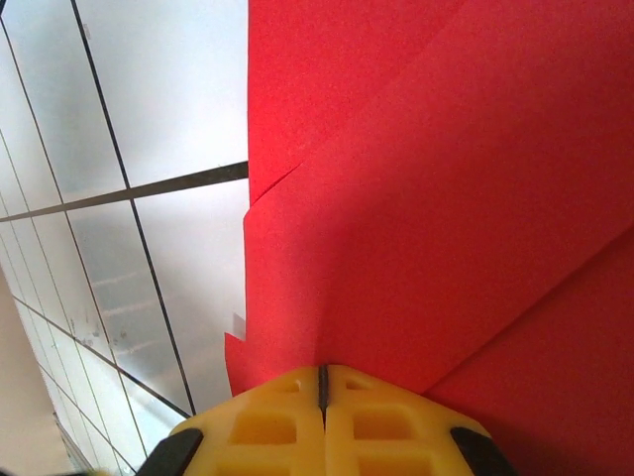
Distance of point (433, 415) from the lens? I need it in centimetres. 6.6 centimetres
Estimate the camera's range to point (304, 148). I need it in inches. 3.0 inches
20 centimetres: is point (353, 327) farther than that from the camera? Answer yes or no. no
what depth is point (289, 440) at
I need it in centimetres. 7.0 centimetres
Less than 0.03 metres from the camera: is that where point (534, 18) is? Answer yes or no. no
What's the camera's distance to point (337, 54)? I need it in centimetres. 6.5 centimetres
